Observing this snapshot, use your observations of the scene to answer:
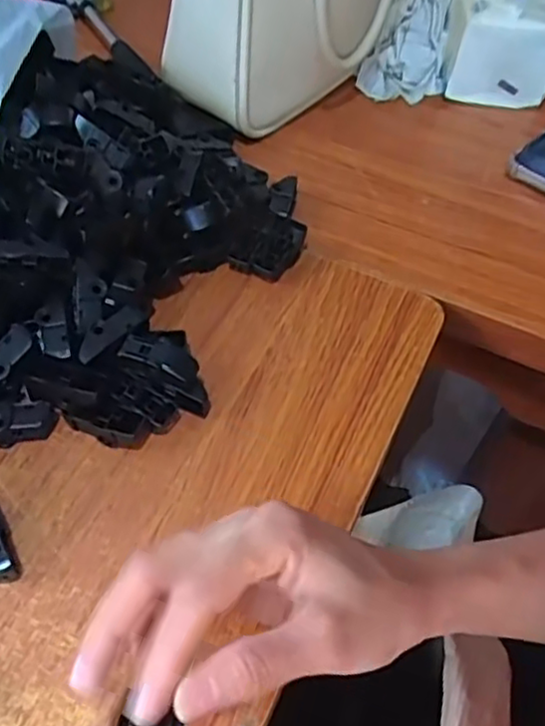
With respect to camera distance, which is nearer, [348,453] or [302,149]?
[348,453]

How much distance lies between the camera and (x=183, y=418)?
15.43 inches

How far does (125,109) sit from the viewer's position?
511 mm

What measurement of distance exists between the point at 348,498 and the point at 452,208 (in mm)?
263

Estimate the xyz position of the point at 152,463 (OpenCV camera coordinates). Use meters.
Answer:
(-0.066, 0.056, 0.373)

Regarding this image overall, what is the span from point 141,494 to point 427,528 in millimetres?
246

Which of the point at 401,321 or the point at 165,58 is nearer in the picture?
the point at 401,321

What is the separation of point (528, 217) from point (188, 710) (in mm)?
443

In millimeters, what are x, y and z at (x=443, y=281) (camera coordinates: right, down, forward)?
(118, -56, 474)

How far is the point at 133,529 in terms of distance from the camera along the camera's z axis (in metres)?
0.35

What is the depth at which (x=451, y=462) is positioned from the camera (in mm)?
857

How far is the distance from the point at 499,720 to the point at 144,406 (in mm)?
256

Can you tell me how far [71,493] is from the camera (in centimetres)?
35.8

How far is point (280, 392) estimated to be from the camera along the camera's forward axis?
0.41 metres

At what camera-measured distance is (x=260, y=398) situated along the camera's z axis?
40.4cm

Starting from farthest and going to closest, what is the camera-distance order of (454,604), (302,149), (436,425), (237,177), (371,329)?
(436,425), (302,149), (237,177), (371,329), (454,604)

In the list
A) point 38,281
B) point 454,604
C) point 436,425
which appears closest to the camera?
point 454,604

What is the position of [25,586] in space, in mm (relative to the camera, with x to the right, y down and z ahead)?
(-121, 109, 327)

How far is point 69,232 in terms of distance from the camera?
1.318 feet

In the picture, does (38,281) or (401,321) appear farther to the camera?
(401,321)

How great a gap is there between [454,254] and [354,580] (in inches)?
12.28

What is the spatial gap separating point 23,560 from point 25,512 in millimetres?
26

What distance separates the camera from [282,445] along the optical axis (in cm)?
38.4
